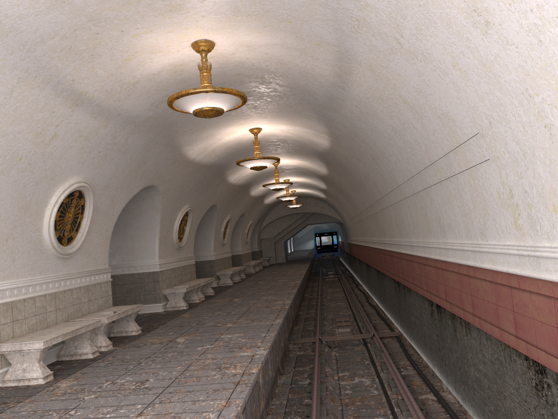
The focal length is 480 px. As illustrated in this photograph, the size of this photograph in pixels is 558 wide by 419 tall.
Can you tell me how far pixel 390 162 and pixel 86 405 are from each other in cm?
563

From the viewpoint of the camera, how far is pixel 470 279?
17.7 feet

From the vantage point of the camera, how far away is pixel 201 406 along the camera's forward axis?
437 centimetres

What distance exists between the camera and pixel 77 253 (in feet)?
25.7

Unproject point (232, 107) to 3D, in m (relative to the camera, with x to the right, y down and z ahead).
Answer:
(-0.60, -1.31, 6.24)

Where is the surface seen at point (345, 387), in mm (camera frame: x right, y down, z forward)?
(1125, 3022, 8209)

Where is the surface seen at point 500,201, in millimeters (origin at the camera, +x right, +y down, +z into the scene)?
(1902, -73, 4150)

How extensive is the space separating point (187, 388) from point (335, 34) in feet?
13.1

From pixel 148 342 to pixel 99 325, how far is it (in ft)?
2.96

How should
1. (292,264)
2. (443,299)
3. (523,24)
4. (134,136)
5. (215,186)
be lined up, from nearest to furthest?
(523,24) → (443,299) → (134,136) → (215,186) → (292,264)

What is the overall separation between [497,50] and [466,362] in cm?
441

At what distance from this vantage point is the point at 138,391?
5035 mm

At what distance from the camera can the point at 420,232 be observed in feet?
25.3

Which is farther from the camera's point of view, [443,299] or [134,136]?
[134,136]

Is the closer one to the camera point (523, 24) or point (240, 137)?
point (523, 24)

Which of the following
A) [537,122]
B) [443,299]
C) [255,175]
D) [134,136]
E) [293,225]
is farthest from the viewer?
[293,225]

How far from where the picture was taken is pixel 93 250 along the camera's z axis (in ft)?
27.6

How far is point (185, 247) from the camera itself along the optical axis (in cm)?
1401

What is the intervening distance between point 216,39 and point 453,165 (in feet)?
10.6

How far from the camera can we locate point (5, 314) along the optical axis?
600cm

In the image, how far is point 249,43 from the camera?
20.3 feet

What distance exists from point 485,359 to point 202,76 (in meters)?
4.75

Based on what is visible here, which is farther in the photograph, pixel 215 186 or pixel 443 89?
pixel 215 186
